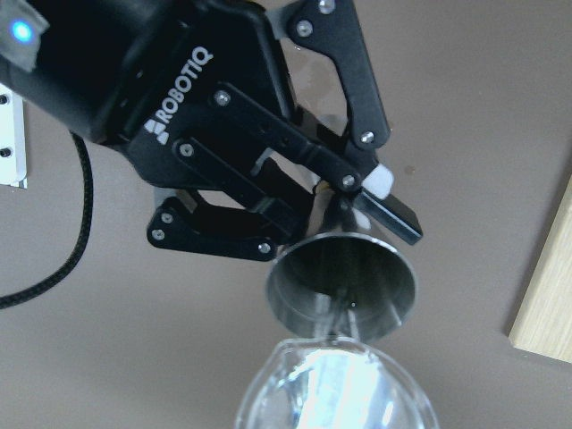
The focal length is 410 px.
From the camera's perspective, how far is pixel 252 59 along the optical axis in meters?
0.151

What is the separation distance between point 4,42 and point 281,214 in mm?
115

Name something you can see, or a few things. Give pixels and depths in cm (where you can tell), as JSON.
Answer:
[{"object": "cone-shaped steel cup", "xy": [308, 290], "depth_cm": 16.1}, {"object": "clear glass beaker", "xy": [334, 398]}]

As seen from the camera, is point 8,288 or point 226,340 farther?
point 8,288

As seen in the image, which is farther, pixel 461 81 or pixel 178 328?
pixel 178 328

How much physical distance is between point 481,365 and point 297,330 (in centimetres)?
34.9

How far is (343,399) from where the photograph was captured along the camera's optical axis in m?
0.111

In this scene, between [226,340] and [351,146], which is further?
[226,340]

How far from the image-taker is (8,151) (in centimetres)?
47.1

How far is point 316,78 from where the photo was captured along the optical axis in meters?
0.384

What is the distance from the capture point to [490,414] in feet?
1.408

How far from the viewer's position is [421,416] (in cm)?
41.2

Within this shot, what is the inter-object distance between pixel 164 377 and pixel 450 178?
0.412 metres

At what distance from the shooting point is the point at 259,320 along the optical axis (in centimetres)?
46.5

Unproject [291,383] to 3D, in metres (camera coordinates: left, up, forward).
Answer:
(-0.001, -0.047, 0.113)

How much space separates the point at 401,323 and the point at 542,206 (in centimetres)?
29.8

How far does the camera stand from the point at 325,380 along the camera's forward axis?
0.111m

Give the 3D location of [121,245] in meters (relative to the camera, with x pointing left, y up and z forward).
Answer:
(0.194, -0.038, 0.483)
